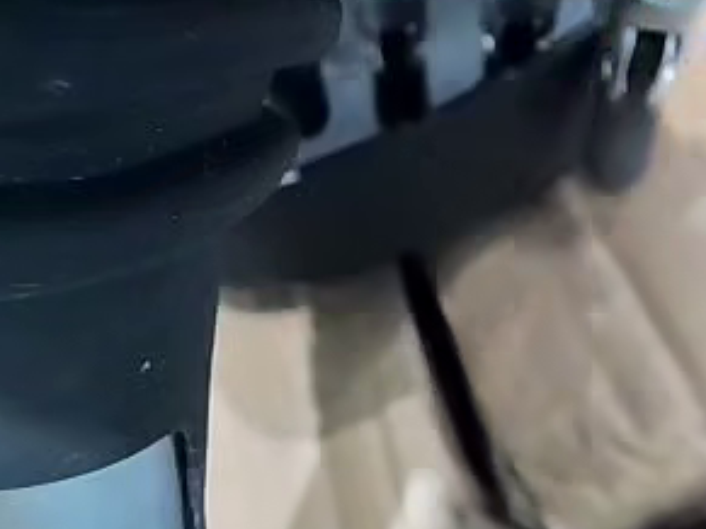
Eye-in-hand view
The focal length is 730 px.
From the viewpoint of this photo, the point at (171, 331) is seven centimetres away.
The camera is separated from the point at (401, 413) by sixteen centimetres.
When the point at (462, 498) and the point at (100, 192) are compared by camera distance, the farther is the point at (462, 498).
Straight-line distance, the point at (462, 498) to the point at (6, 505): ten centimetres.
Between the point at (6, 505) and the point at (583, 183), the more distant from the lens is the point at (583, 183).
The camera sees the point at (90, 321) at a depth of six centimetres.
